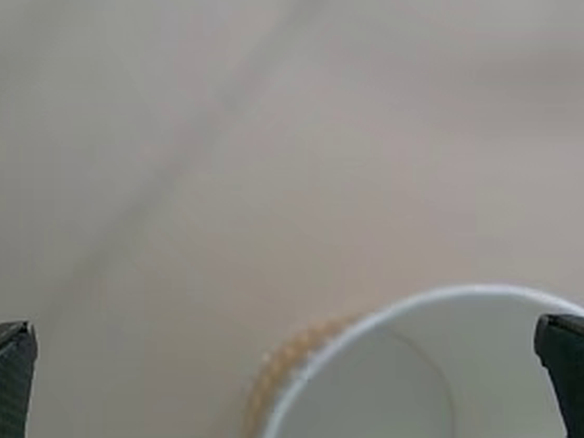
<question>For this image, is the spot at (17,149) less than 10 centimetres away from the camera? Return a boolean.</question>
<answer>False</answer>
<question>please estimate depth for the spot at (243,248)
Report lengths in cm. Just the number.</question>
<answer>21</answer>
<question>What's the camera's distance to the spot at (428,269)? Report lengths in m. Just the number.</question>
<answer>0.22</answer>
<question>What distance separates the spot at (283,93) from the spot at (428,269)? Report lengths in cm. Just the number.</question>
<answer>6</answer>
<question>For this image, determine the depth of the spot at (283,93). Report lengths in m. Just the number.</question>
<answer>0.22</answer>
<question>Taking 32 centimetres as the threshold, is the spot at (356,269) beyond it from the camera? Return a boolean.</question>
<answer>False</answer>
